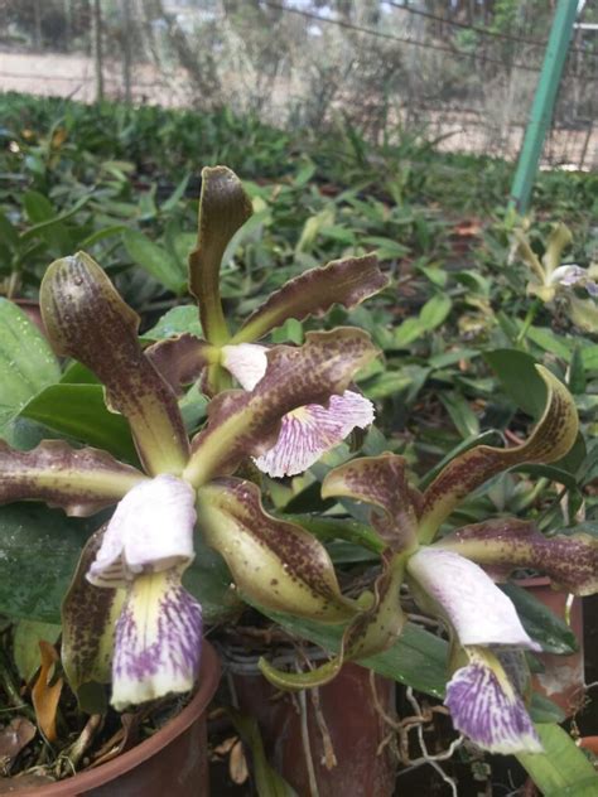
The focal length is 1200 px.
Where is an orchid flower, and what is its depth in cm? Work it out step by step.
Location: (269, 315)
Endpoints: (203, 172), (317, 459)
Span in pixels = sqrt((317 - 203)^2 + (459 - 172)^2) = 309 px
Real span ≈ 8.2 cm
Depth = focal length * real span / span in pixels = 1200 * 8.2 / 309 = 31.8 cm
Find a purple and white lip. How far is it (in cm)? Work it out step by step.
Location: (153, 590)
Endpoints: (153, 699), (155, 477)
Span in pixels = sqrt((155 - 153)^2 + (699 - 477)^2) = 222 px
Real span ≈ 4.4 cm
Depth = focal length * real span / span in pixels = 1200 * 4.4 / 222 = 23.8 cm
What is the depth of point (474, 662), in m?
0.249
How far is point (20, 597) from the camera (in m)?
0.279
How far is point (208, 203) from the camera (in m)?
0.302
